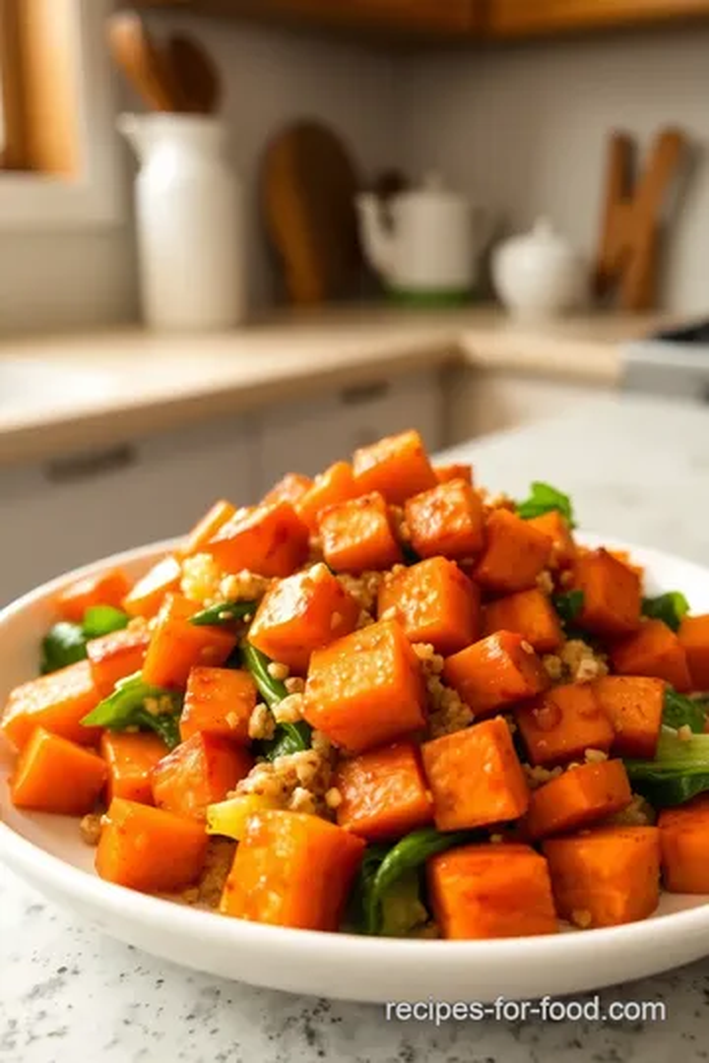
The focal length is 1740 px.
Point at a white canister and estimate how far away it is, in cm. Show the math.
Pixel: (188, 223)
Edge pixels: (172, 115), (201, 329)
Size in the image = √((201 − 172)² + (329 − 115)²) = 216 px
Actual size ≈ 24.5 cm
Depth = focal length × actual size ÷ size in the image = 1740 × 24.5 ÷ 216 = 197.4 cm
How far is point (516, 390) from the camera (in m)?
1.97
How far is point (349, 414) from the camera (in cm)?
185.1
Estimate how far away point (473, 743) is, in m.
0.83
